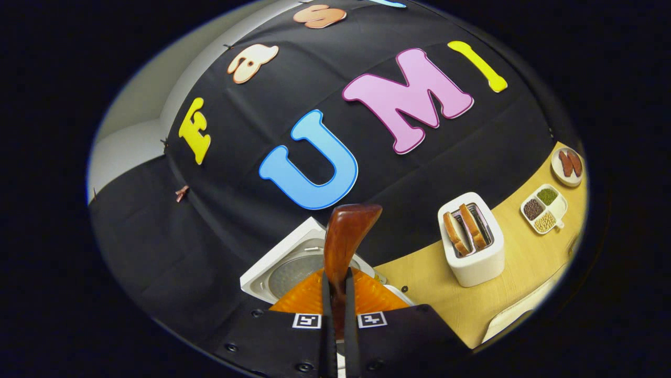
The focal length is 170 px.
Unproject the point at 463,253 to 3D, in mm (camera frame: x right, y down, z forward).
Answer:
(247, 134, 237)

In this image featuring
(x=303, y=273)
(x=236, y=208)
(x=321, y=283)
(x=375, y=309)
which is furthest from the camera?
(x=236, y=208)

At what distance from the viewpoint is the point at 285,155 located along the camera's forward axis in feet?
1.735

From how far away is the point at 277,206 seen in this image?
0.600 m

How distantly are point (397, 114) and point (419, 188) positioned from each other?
274mm

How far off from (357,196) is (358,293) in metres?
0.467

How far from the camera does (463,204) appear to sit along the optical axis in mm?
279

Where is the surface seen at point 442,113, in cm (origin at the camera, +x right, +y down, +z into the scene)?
(32.8, -27.7, 38.5)

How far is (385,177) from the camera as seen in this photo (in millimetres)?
516

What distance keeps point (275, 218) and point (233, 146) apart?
0.354 meters

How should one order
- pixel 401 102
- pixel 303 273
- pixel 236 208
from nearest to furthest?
pixel 303 273, pixel 401 102, pixel 236 208

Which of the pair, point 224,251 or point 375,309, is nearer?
point 375,309

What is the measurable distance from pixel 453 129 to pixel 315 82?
0.470 metres

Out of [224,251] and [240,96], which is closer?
[240,96]

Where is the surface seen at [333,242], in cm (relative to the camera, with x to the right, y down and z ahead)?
(-0.2, 3.6, 10.5)

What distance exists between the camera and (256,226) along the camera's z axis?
59.9 cm

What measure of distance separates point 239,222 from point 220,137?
1.296 ft

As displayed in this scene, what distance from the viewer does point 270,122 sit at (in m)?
0.490

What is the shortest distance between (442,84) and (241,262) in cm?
110.5

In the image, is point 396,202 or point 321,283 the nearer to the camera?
point 321,283

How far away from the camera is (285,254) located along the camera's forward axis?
0.236m

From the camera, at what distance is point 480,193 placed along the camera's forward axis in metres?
0.444

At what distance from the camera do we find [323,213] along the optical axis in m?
0.593
